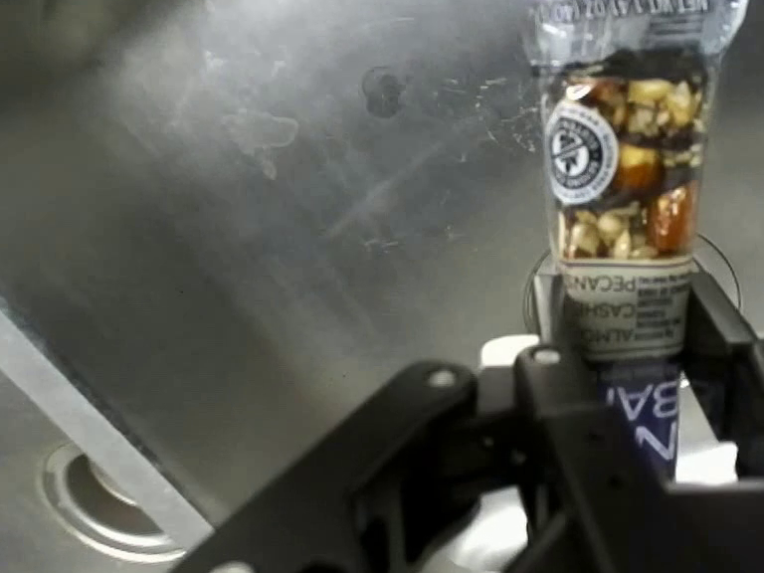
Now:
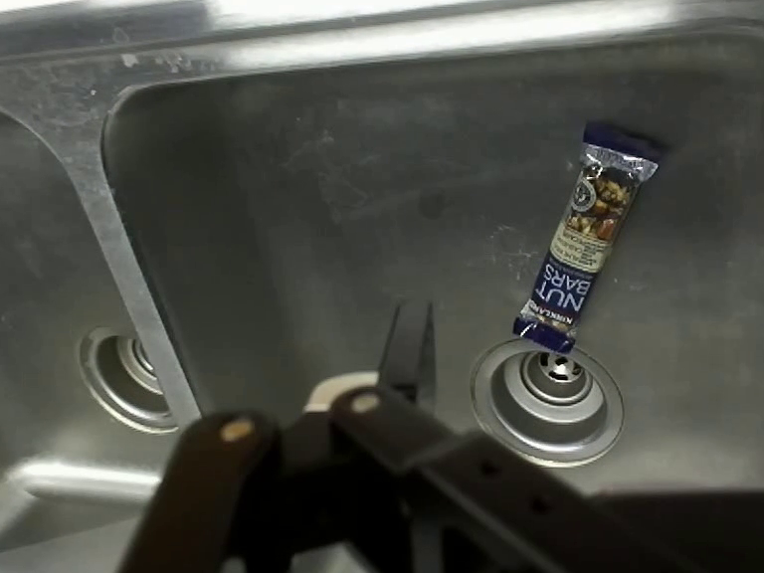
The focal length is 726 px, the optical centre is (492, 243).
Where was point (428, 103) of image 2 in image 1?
out of view
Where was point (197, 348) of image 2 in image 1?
[132, 394]
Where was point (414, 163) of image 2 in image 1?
[337, 45]
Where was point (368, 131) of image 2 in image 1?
[261, 27]
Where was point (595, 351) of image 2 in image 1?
hidden
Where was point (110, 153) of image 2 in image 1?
out of view
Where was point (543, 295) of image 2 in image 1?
hidden
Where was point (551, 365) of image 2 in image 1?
hidden
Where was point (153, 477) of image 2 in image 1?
out of view
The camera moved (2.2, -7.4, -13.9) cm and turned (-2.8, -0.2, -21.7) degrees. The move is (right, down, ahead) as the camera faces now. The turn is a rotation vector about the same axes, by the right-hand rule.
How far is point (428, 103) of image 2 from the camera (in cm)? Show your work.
Match in image 1: out of view, so can't triangulate
Depth ≈ 44.5 cm
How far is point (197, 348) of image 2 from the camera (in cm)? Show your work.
Match in image 1: (132, 394)
Lens distortion: small
With the camera's turn undone = (132, 394) rotated by (2.8, 0.2, 21.7) degrees = (113, 216)
Parallax in y = 216 - 348 = -132 px
Pixels from centre = 216 - 243 = -27 px
Depth = (focal length × move down - pixels from centre × move ahead) / parallax = (726 × (-7.4) - (-27) × (-13.9)) / (-132) = (-5372.4 - 375.3) / (-132) = -5747.7 / (-132) = 43.5 cm
